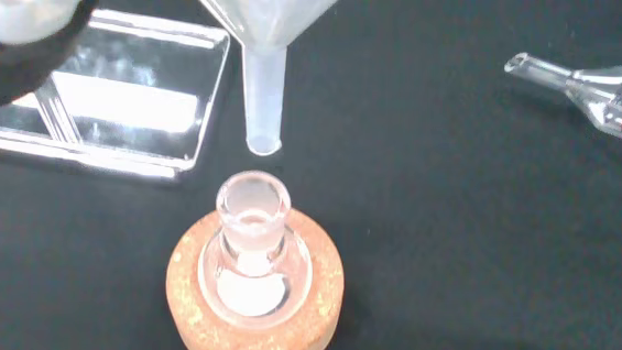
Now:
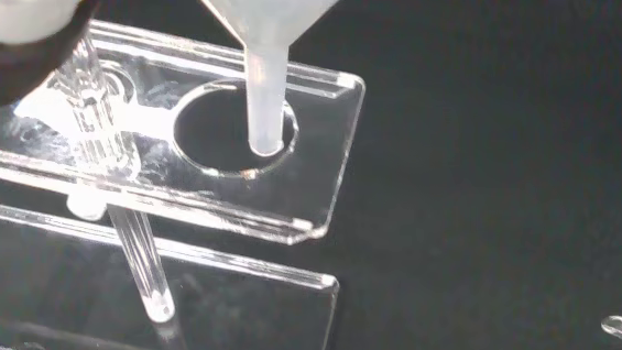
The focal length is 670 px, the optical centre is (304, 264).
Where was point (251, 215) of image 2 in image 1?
out of view
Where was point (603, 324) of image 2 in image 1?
[507, 64]
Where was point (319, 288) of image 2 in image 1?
[209, 48]
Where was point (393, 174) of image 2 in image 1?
out of view
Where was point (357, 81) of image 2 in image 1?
out of view
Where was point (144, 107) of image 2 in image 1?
out of view
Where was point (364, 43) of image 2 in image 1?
out of view
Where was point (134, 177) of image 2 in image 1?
out of view
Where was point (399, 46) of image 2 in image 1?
out of view
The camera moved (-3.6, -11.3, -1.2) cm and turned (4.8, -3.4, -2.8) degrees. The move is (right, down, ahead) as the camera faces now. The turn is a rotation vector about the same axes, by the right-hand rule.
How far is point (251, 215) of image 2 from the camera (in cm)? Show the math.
In image 1: out of view, so can't triangulate
Estimated depth ~ 23.4 cm
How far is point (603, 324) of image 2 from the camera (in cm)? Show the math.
In image 1: (507, 64)
Lens distortion: small
Corrected for the turn = (507, 64) rotated by (-4.8, 3.4, 2.8) degrees = (555, 131)
Shift in y = 131 - 324 = -193 px
Pixels from centre = 131 - 264 = -133 px
Depth = (focal length * move down - pixels from centre * move ahead) / shift = (670 * (-11.3) - (-133) * (-1.2)) / (-193) = (-7571 - 159.6) / (-193) = -7730.6 / (-193) = 40.1 cm
